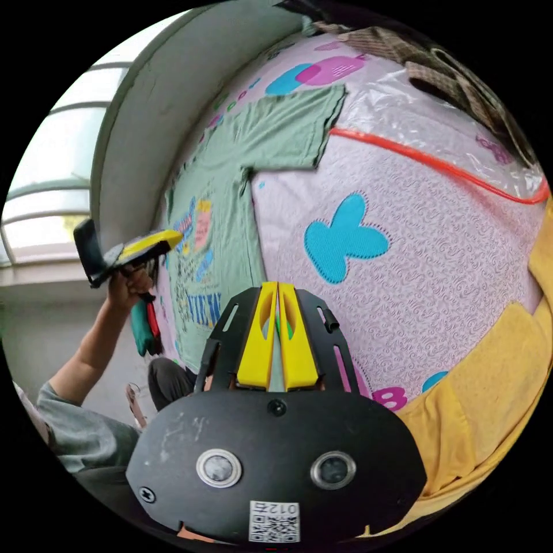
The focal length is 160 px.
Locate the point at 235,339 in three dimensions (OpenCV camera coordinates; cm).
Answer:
(-2.0, 2.7, 7.3)

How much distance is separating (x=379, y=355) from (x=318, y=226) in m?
0.108

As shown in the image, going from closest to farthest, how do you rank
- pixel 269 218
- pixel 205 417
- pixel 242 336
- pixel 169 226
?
pixel 205 417, pixel 242 336, pixel 269 218, pixel 169 226

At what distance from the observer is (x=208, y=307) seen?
0.777 feet

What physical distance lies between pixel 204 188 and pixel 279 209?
193mm

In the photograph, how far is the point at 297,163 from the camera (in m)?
0.130

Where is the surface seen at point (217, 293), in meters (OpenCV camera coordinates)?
(-0.083, 0.015, 0.216)

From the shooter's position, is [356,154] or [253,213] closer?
[356,154]

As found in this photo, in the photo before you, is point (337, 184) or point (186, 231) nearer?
point (337, 184)

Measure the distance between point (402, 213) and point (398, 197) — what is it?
13mm

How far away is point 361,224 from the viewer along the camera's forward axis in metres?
0.102

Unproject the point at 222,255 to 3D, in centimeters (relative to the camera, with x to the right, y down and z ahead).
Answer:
(-7.3, -3.5, 20.6)

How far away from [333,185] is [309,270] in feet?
0.239

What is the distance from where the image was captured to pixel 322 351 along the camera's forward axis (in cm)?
6.9

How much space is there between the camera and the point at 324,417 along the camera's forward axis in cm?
4.0

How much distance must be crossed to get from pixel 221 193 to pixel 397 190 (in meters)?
0.217

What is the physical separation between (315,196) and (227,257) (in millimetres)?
127

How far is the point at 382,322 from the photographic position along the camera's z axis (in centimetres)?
9.6

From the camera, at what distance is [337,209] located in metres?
0.112

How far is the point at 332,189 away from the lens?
11.3cm

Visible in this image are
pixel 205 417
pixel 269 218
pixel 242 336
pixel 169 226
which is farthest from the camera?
pixel 169 226

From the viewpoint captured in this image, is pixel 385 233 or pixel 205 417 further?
pixel 385 233

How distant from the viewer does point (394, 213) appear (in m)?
0.087
